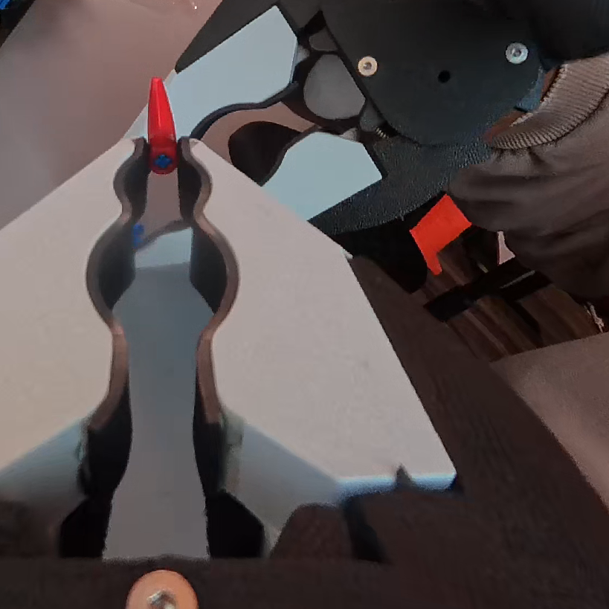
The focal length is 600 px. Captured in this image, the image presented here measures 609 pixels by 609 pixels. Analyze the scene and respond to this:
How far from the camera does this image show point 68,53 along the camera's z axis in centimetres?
27.6

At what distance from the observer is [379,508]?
7.0 centimetres

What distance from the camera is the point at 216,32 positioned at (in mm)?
188

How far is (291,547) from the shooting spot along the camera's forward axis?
2.52 inches

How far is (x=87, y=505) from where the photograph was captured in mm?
174

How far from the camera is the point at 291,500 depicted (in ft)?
0.24

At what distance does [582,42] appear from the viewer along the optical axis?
4.58 inches

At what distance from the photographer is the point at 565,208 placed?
0.36 m

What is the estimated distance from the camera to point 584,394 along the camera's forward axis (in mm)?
324
